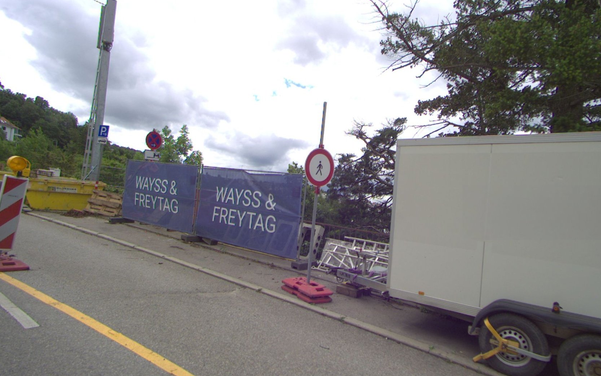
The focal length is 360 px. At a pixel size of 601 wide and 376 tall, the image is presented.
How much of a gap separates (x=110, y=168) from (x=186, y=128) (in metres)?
4.58

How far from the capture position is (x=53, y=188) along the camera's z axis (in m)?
12.8

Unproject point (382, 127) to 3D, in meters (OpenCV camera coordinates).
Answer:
(2.63, -1.87, 11.42)

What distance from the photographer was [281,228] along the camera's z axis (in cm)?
790

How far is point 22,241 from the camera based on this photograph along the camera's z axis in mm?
7241

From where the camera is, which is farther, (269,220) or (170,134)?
(170,134)

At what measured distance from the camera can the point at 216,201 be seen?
30.0ft

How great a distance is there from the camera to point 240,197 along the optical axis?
341 inches

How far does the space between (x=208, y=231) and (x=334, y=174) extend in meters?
4.64

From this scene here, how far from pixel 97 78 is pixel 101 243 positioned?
38.2ft

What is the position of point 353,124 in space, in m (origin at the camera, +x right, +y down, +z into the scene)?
(1.71, -1.97, 11.48)

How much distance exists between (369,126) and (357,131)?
0.56m

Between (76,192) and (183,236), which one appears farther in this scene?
(76,192)

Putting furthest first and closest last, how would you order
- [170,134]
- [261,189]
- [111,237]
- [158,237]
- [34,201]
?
[170,134] → [34,201] → [158,237] → [111,237] → [261,189]

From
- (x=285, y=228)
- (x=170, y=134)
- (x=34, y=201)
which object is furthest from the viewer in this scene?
(x=170, y=134)

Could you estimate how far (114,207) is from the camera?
1275cm

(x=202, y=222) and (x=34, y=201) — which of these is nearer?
(x=202, y=222)

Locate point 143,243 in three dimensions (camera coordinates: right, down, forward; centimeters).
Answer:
(-379, 129, 881)

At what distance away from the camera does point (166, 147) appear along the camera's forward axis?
15.1 meters

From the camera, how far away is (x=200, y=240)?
967 cm

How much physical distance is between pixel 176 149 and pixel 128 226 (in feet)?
19.5

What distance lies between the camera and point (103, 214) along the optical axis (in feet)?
41.1

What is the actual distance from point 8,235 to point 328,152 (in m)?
4.86
